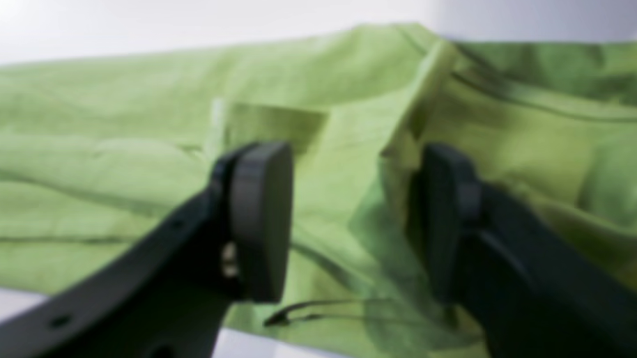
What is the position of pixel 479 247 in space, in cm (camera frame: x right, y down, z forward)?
(3.3, 1.4, 7.6)

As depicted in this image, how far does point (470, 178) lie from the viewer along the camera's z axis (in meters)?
0.083

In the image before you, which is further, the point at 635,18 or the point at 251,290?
the point at 635,18

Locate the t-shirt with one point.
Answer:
(116, 150)

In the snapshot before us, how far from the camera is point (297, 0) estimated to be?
0.695 ft

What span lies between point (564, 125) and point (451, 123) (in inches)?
1.80

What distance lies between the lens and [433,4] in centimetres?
18.5

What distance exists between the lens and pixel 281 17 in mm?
214

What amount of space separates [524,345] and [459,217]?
1.07 inches

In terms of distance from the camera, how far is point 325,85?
0.170m

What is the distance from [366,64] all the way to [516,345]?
0.430 feet

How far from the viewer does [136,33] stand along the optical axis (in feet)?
0.812

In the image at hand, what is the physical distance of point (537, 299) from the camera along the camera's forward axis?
0.194 feet

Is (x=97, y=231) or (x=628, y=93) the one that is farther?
(x=97, y=231)

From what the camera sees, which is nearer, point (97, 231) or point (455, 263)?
point (455, 263)

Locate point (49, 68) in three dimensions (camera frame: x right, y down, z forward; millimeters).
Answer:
(-151, -62, 232)

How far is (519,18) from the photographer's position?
0.559 ft

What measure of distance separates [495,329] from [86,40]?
0.289 meters
